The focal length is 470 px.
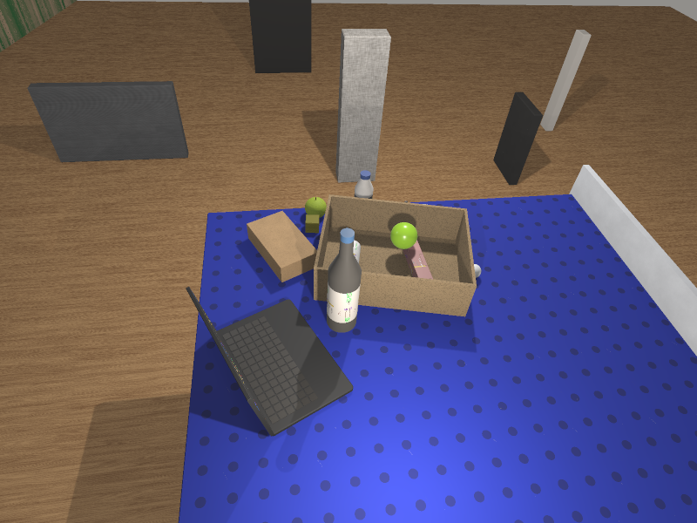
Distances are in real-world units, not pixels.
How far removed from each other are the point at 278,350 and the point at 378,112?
1728mm

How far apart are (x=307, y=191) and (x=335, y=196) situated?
1.374 metres

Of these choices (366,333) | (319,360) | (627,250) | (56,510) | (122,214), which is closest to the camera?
(319,360)

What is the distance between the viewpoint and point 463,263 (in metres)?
1.270

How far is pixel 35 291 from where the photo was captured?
2082 mm

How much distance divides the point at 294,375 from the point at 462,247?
592mm

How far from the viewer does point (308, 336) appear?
113.7 centimetres

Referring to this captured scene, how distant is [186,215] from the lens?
2492 millimetres

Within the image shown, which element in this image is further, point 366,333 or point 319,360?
point 366,333

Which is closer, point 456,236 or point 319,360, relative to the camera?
point 319,360

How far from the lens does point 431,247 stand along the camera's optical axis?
54.86 inches

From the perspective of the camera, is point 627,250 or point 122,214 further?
point 122,214

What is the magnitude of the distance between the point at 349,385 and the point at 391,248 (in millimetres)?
475

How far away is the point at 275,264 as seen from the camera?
4.114 feet

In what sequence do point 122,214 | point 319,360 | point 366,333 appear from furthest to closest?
1. point 122,214
2. point 366,333
3. point 319,360

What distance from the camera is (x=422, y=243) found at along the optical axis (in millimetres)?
1405

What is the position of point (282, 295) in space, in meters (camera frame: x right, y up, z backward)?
(-0.175, -0.089, -1.240)

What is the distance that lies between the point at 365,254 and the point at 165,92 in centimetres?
183.2

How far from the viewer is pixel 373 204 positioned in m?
1.358

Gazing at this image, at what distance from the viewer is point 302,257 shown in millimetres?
1260

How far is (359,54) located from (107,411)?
6.171ft

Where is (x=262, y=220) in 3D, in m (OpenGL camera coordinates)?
(-0.249, 0.118, -1.355)

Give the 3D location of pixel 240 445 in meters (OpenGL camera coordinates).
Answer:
(-0.222, -0.377, -0.955)
